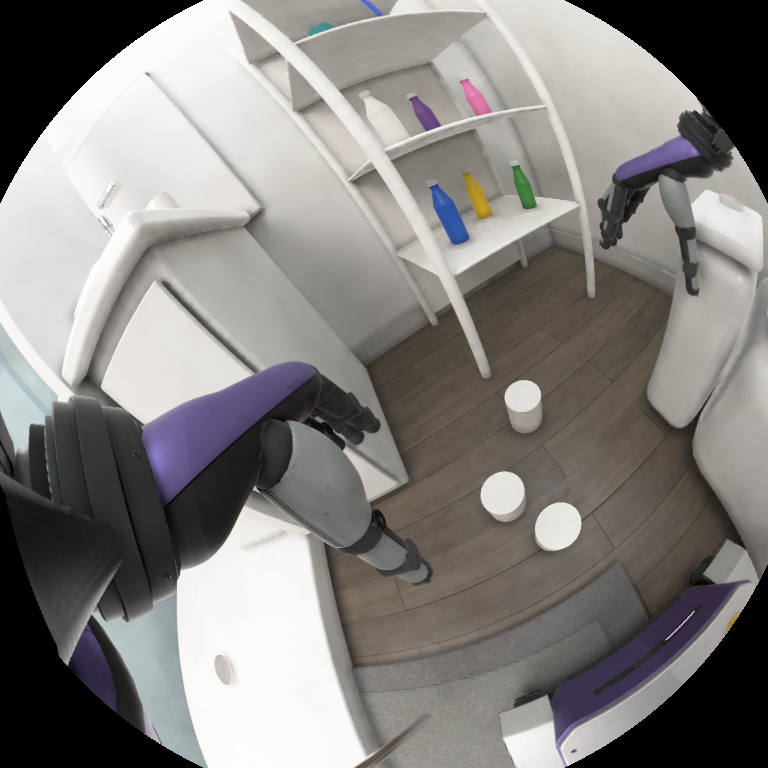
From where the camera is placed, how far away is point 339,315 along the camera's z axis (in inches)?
43.40

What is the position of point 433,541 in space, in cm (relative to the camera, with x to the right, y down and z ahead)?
(13.4, 42.7, 59.5)

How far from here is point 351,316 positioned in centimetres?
112.1

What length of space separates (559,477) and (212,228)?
1.06 meters

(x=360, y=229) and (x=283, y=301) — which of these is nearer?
(x=283, y=301)

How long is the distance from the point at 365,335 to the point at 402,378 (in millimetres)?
296

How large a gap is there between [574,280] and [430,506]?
110.7 cm

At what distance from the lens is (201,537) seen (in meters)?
0.07

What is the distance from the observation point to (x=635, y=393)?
1.606 feet

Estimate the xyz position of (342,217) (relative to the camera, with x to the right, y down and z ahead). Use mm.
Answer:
(-163, -653, 848)

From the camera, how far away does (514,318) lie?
931 millimetres

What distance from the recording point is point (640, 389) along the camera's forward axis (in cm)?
48.3

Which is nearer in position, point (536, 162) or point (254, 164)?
point (254, 164)

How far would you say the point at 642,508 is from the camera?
12.99 inches

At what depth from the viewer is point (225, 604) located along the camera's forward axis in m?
0.63

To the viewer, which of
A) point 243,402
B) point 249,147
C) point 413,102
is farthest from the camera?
point 249,147

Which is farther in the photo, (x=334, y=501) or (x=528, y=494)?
(x=528, y=494)

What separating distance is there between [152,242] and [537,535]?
33.10 inches

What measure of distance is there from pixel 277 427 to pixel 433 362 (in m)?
0.95

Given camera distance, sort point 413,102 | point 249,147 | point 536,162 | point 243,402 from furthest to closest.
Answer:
point 536,162 → point 249,147 → point 413,102 → point 243,402

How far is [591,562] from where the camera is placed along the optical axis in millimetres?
341

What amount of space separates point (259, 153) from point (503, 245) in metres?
0.92

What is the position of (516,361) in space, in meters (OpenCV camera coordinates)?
(0.463, -0.079, 0.809)
